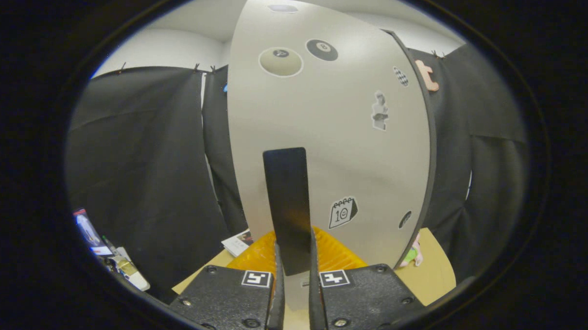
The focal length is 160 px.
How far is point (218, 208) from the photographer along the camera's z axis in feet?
3.424

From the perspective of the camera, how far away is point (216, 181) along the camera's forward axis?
107.8 centimetres

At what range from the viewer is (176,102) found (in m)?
0.741

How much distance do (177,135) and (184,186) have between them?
0.384 meters

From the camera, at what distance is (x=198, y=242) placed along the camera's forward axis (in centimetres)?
84.1

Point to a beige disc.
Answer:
[281,62]

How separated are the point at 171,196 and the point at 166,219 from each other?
0.620 ft

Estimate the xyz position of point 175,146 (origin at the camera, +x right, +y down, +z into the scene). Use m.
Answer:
(-0.763, -0.140, 0.789)

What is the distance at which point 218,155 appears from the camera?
103.0 centimetres

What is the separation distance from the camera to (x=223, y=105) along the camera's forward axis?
37.16 inches

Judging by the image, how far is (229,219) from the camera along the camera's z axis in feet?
3.627

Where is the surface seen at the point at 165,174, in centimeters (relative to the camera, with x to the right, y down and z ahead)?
(-80.2, 6.2, 73.1)

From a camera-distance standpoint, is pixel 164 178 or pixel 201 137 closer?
pixel 164 178

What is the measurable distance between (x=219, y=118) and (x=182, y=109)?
29.7 cm

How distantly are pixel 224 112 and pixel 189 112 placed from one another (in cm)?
26.4

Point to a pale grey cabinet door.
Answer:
(318, 132)

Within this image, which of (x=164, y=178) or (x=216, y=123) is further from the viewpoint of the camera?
(x=216, y=123)

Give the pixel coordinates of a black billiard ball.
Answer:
[321, 49]

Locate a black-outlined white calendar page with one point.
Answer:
(342,212)

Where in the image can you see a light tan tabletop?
(429, 268)

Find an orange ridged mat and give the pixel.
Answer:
(337,255)

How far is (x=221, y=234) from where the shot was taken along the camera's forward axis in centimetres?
101.9
